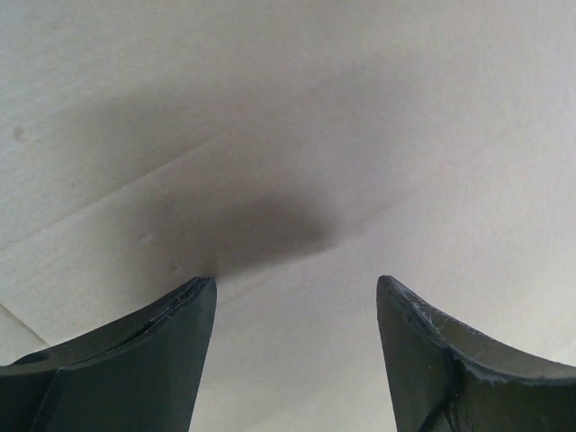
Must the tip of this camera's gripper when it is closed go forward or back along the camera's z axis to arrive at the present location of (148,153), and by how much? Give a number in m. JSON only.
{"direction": "back", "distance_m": 0.019}

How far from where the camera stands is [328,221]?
0.529ft

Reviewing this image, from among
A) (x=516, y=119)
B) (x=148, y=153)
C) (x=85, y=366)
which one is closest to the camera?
(x=85, y=366)

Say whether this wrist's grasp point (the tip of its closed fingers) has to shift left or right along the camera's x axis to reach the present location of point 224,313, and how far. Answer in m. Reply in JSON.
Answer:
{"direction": "left", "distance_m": 0.029}

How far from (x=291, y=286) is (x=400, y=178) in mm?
66

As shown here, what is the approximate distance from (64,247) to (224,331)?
7.0 centimetres

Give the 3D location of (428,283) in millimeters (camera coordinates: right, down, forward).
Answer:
(73, 35, 195)

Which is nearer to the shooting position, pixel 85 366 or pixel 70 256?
pixel 85 366

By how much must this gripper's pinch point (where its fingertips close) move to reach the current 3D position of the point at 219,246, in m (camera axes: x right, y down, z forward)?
(-0.029, -0.015, 0.002)

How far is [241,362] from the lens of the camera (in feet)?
0.57

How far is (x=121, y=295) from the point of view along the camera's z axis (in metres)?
0.14

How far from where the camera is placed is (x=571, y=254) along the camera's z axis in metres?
0.23

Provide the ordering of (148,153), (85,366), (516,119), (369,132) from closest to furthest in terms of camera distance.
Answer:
(85,366) < (148,153) < (369,132) < (516,119)

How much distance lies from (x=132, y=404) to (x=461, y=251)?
167 mm

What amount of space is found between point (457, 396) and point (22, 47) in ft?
0.44

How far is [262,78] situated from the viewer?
0.432 feet

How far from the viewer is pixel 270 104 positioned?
0.14m

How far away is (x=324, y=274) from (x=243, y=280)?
0.04 m

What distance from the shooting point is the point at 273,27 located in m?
0.13

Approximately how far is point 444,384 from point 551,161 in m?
0.17

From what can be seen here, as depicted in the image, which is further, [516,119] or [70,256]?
[516,119]

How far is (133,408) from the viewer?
8.2cm

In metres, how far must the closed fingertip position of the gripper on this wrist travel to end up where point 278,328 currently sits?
0.04

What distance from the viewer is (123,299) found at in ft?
0.48

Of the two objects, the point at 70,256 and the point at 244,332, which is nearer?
the point at 70,256

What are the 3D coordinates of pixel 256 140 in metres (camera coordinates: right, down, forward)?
(-0.011, -0.027, 0.139)

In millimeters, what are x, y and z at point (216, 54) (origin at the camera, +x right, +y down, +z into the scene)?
(-23, -51, 125)
